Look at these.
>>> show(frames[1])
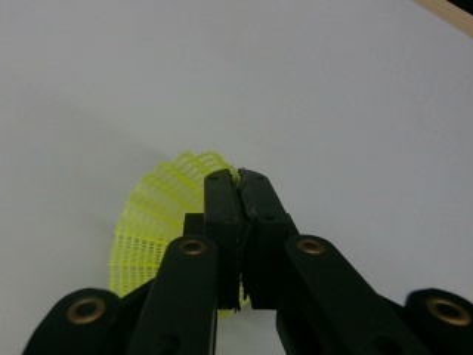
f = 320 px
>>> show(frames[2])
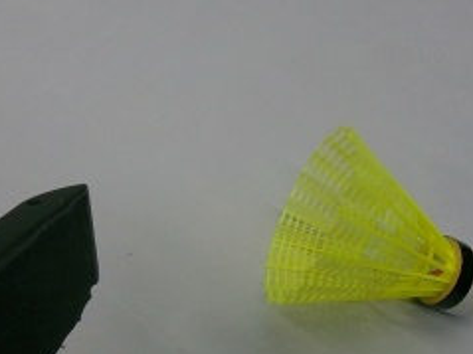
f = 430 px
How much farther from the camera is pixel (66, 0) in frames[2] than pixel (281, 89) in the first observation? 3.0 inches
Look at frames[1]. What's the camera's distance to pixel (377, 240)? 7.6 inches
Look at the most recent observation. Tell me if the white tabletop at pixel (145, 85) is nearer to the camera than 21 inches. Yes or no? yes
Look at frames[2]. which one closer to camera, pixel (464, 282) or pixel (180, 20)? pixel (464, 282)
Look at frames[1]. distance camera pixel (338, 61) 9.8 inches
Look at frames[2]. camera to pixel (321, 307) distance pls 6.3 inches
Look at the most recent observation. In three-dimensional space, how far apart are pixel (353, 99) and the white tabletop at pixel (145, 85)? 4.6 inches
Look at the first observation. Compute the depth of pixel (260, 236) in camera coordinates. 3.1 inches
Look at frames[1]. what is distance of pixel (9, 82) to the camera 6.3 inches
